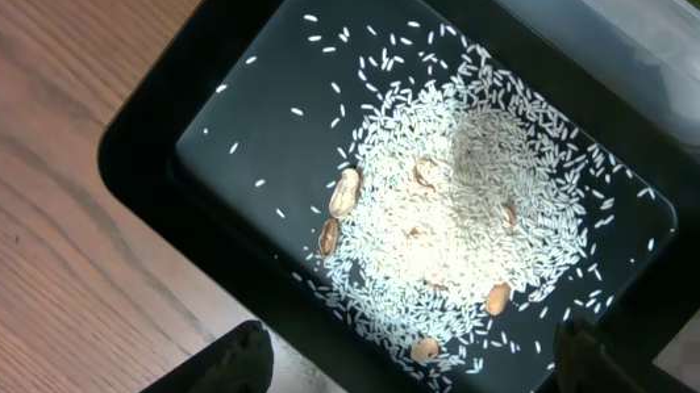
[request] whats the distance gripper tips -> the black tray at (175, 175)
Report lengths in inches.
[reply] 8.1 inches.
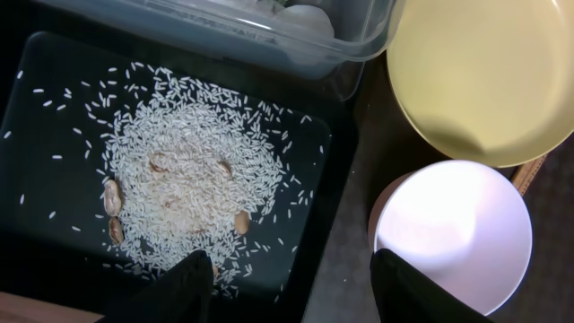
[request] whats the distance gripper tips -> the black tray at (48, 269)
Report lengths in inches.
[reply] 9.0 inches.
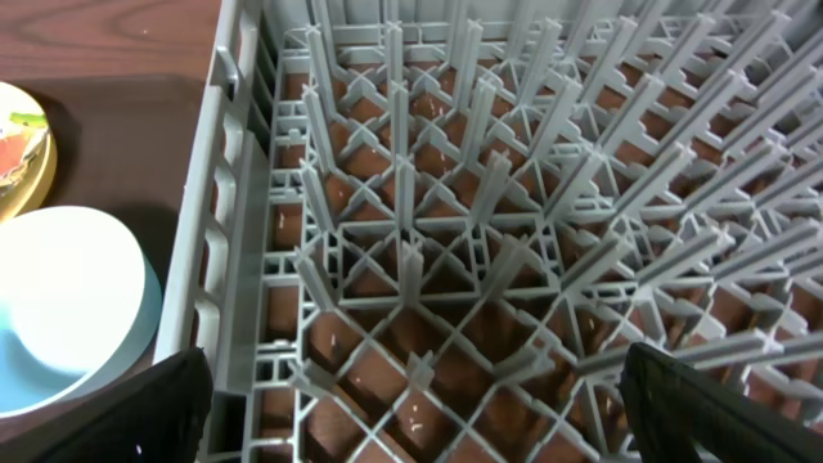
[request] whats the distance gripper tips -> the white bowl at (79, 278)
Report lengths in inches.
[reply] 11.2 inches.
